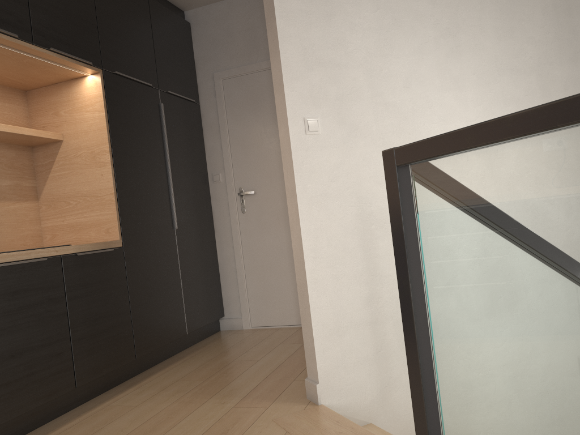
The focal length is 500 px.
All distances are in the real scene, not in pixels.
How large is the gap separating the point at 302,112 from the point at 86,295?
1.53 meters

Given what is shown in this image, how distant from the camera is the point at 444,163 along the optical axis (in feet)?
3.90

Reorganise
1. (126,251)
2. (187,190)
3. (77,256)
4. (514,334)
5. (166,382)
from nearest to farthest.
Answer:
1. (514,334)
2. (77,256)
3. (166,382)
4. (126,251)
5. (187,190)

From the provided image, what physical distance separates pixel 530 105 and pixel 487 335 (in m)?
2.30

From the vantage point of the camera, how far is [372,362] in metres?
2.40

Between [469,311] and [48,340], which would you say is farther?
[48,340]

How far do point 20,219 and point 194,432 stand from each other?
1.82 metres

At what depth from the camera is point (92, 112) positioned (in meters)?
3.08

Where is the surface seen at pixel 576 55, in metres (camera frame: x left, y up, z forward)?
(-1.82, 1.03, 3.19)

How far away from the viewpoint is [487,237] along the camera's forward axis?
1096 mm

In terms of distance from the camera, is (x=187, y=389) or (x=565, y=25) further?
(x=565, y=25)

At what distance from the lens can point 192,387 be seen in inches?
108

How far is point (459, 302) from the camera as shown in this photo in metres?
1.19

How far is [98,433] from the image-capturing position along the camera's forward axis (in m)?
2.24

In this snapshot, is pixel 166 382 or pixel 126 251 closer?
pixel 166 382

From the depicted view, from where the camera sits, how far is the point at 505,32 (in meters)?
2.92

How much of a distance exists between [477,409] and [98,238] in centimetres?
254

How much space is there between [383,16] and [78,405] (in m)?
2.57

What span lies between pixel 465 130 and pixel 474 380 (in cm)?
58

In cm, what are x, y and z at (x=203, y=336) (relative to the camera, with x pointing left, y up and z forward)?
(68, -93, 393)

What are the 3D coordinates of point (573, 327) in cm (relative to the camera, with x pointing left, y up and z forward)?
(-53, -20, 93)

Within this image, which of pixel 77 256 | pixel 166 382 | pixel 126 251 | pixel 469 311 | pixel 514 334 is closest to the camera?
pixel 514 334

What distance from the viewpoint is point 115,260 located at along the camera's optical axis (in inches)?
117
